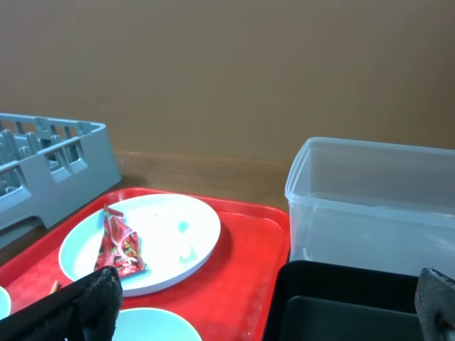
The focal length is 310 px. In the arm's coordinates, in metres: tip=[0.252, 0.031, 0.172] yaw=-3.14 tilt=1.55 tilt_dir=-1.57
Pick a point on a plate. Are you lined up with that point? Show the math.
Plate: pixel (174, 222)
Going straight down, the gripper lands: below the picture
Gap right in the picture ~ -0.129 m
Gap up in the picture ~ 0.281 m
Picture right, in the arm's axes = (cos(yaw), sin(yaw)) = (cos(-3.14), sin(-3.14)) = (-1.000, -0.002)
Picture up, in the arm's axes = (-sin(yaw), cos(yaw)) = (0.002, -1.000)
Move = gap right * picture right + gap up * picture up = -0.129 * (-1.000, -0.002) + 0.281 * (0.002, -1.000) = (0.130, -0.281) m
Target = tip + move = (0.252, 0.031) + (0.130, -0.281) = (0.382, -0.250) m
Distance to move = sqrt(0.130**2 + (-0.281)**2) = 0.310 m
Lined up (within 0.02 m)? 0.310 >= 0.02, so no
